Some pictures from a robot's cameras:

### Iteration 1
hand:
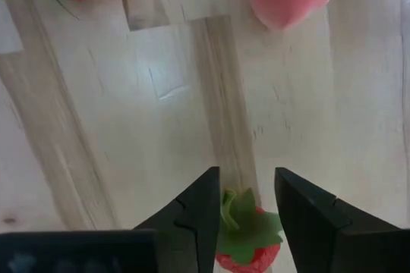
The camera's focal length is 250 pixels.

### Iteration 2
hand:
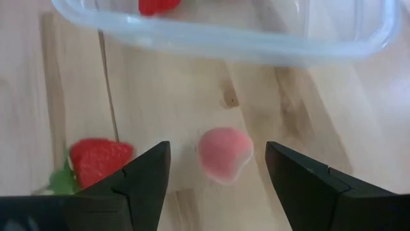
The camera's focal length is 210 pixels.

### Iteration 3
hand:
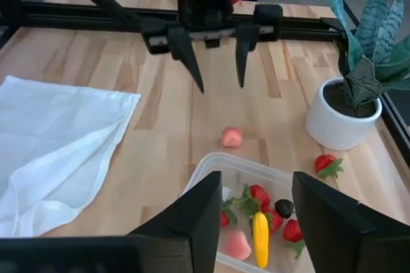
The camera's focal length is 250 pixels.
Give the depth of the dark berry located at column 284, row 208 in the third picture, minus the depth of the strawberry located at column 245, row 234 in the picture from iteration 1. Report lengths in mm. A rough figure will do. 201
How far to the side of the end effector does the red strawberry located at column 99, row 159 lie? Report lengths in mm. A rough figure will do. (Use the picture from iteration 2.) 68 left
